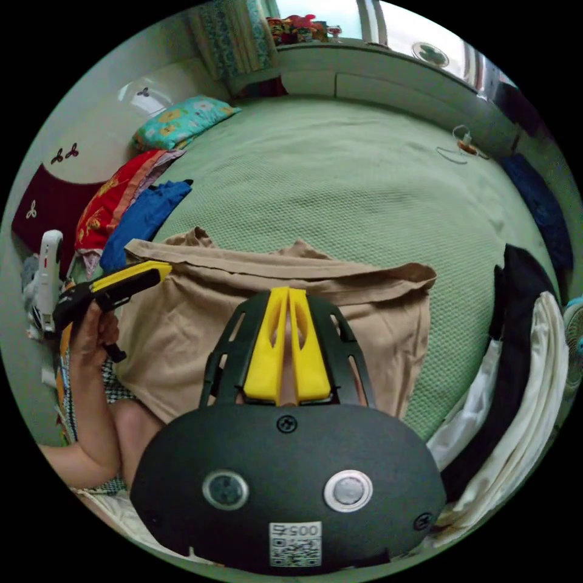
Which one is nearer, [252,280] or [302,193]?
[252,280]

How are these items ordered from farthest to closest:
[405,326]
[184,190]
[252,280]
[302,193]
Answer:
[184,190], [302,193], [252,280], [405,326]

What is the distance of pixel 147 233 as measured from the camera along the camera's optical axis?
0.313 meters

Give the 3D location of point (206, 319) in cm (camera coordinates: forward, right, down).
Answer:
(24.4, -13.6, 3.9)

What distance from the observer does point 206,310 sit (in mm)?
247

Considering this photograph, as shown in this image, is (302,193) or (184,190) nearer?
(302,193)

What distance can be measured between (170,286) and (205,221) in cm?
14.7

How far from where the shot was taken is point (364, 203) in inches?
10.45

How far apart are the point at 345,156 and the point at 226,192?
29.5 cm

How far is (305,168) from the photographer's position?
31.4 cm

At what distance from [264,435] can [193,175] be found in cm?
62.8

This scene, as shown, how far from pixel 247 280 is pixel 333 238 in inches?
5.77

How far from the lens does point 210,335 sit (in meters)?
0.237

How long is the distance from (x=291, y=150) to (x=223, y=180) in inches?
7.71

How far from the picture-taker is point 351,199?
0.884ft

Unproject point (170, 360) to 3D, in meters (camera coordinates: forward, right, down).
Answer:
(0.233, -0.212, 0.113)

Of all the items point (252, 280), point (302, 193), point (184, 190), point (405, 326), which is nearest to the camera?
point (405, 326)

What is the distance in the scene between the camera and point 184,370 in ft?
0.739

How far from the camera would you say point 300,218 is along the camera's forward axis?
10.85 inches

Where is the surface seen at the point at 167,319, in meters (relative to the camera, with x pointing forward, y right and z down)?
(0.256, -0.228, 0.046)

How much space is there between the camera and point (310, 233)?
264 millimetres

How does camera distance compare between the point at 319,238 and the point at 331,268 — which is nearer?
the point at 331,268

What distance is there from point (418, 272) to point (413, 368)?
0.126m
